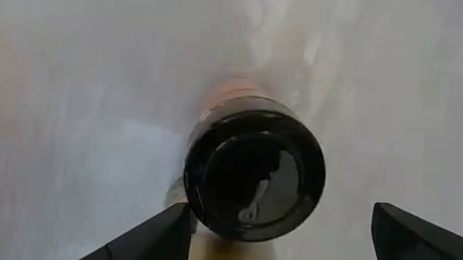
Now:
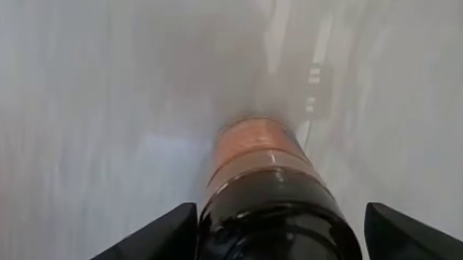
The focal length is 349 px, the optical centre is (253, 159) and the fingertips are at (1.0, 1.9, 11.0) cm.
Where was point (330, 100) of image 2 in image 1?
[313, 96]
